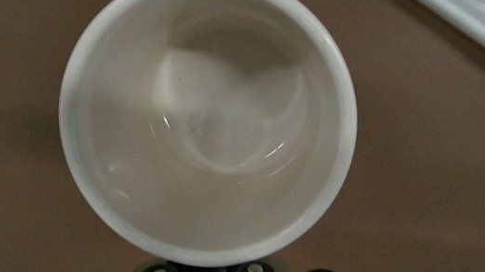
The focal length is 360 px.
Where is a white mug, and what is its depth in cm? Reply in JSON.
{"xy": [207, 105], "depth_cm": 19.9}
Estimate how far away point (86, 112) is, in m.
0.135
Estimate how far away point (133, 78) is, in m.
0.166
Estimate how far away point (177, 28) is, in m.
0.166
